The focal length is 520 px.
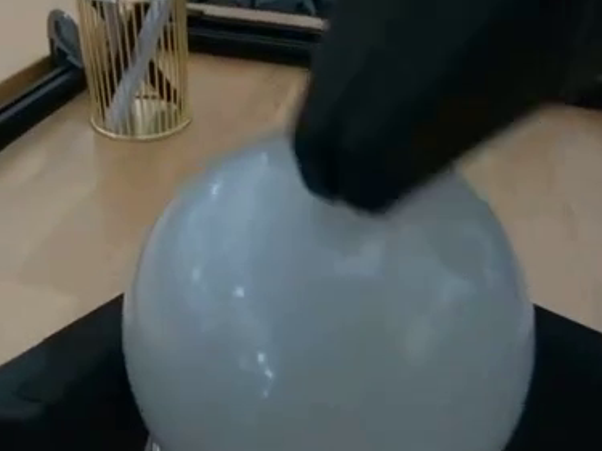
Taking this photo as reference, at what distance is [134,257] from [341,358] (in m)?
0.232

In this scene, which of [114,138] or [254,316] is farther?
[114,138]

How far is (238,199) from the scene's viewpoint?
0.069 metres

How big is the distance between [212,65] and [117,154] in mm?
192

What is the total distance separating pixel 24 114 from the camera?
37.2cm

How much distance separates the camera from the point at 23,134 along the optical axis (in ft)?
1.210

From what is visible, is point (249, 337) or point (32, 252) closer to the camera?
point (249, 337)

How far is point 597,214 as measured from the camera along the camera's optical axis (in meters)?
0.353

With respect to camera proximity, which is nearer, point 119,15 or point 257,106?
point 119,15

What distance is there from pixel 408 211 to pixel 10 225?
0.926 feet

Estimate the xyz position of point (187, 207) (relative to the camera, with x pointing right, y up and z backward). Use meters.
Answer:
(-0.016, 0.003, -0.074)

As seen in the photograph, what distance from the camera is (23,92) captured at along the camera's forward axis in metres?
0.381

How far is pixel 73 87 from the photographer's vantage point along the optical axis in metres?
0.423

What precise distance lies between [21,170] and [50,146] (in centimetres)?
3.5

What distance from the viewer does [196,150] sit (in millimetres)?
374

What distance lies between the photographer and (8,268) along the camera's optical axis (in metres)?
0.257

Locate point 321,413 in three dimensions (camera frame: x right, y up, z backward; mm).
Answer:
(2, -22, -62)
